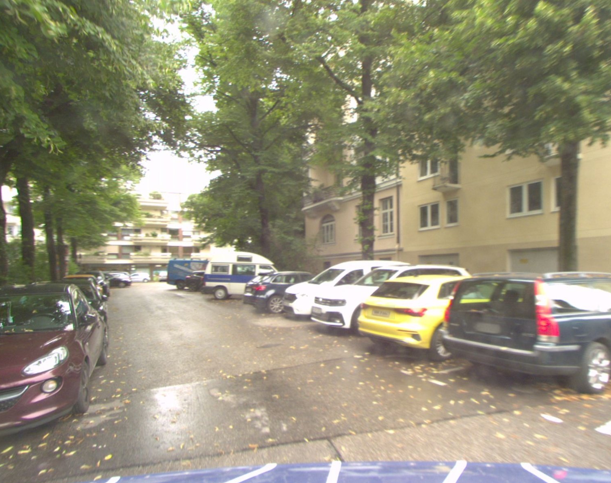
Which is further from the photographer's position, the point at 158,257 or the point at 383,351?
the point at 158,257

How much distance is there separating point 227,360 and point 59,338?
3059 millimetres

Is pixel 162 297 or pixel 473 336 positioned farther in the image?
pixel 162 297

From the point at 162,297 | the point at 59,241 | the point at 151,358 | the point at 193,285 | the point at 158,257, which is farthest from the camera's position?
the point at 158,257

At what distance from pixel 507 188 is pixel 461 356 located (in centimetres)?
1347

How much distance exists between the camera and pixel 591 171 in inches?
498

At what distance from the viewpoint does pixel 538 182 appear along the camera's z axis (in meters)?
14.4

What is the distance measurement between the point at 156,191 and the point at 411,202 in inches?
1841

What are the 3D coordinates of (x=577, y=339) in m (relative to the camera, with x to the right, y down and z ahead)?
(3.04, 1.08, 3.77)

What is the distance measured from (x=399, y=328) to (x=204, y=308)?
1091 centimetres

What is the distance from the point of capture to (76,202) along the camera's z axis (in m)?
30.0

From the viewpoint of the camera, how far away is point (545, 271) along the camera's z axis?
14.0m

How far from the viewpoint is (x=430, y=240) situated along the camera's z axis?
770 inches

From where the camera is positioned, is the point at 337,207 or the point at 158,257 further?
the point at 158,257

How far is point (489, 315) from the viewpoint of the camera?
4.37 metres

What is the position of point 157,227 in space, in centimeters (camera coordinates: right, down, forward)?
(-2220, -197, 5932)

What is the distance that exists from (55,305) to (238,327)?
19.1ft

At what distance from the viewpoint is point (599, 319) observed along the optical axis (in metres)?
4.12

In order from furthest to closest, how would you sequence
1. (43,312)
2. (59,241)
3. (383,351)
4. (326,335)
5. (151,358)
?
(59,241) → (326,335) → (151,358) → (383,351) → (43,312)

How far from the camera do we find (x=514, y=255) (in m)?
15.3

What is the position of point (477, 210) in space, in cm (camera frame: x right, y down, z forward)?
(816, -145, 1694)

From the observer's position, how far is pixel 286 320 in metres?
11.6

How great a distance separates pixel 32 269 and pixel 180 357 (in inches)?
644
